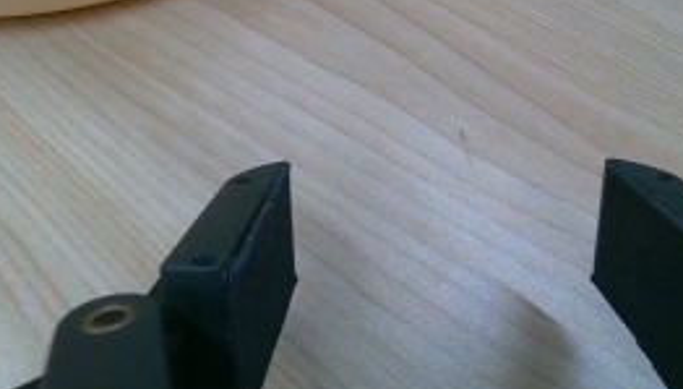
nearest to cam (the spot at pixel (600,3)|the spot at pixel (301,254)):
spot at pixel (301,254)
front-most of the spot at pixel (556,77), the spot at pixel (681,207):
spot at pixel (681,207)
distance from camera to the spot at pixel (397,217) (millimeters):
126
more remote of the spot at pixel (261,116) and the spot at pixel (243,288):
spot at pixel (261,116)
